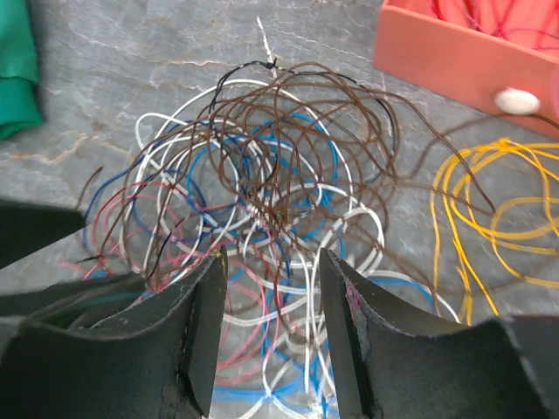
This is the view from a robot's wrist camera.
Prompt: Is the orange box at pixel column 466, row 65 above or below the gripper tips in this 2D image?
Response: In the 2D image, the orange box at pixel column 466, row 65 is above the gripper tips.

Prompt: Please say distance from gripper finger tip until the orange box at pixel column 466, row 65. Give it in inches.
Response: It's 6.3 inches.

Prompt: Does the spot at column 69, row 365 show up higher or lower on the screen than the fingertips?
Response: The spot at column 69, row 365 is lower in the photo.

